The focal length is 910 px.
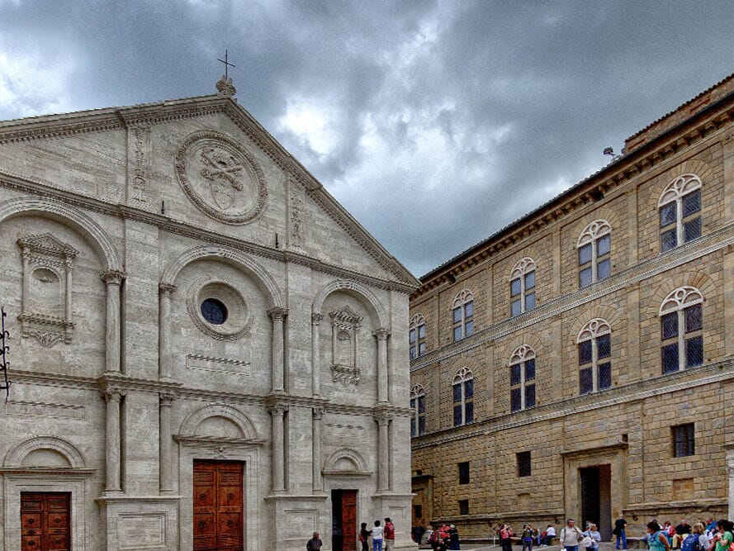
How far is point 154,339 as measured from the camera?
2627 centimetres

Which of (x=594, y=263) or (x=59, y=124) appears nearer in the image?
(x=59, y=124)

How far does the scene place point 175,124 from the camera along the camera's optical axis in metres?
28.6

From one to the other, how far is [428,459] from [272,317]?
66.9 feet

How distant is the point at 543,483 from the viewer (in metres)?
37.5

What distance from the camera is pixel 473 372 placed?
145 ft

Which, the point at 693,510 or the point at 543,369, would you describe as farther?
the point at 543,369

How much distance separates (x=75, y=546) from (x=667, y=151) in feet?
77.1

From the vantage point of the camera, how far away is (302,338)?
3008cm

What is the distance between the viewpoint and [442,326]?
47702mm

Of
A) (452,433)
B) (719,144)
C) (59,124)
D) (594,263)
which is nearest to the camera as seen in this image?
(59,124)

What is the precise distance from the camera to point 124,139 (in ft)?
89.5

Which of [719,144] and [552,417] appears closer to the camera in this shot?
[719,144]

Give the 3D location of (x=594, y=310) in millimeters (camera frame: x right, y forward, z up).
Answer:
(9030, 35790, -1374)

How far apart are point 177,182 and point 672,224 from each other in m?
17.4

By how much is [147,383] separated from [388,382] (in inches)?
388

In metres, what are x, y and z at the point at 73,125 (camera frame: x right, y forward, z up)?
(-8.37, 25.99, 4.27)

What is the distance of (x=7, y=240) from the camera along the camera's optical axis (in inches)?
951

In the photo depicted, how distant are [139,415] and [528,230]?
21.4 metres

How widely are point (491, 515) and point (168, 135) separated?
74.6ft

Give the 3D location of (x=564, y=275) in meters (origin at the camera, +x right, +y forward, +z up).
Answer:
(8.32, 38.08, 0.00)

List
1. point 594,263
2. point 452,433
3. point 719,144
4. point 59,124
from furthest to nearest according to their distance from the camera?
point 452,433 > point 594,263 > point 719,144 > point 59,124

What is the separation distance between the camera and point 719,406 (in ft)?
95.1
